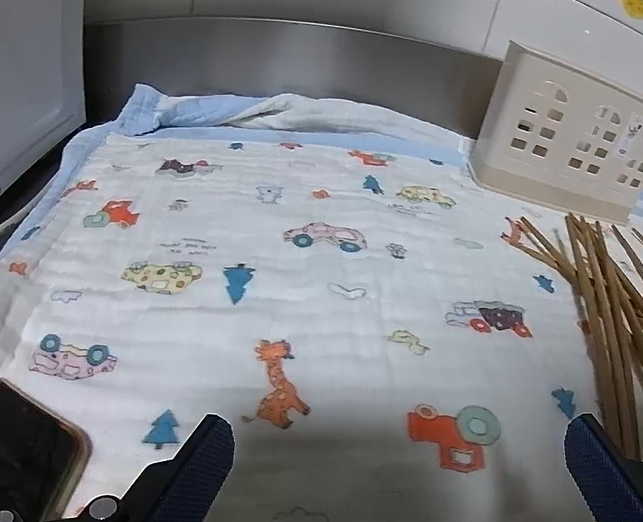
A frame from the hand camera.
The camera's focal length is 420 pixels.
Is the distance from the camera to pixel column 469, row 24 greater than the distance to pixel column 484, row 444? (yes/no)
Answer: yes
So how far away from us is pixel column 536, row 375 in this picture, in centimetres? Number only.
Answer: 19.9
Estimate the camera's range to pixel column 591, row 430. In centimetres, please. Number only.
Answer: 8.3
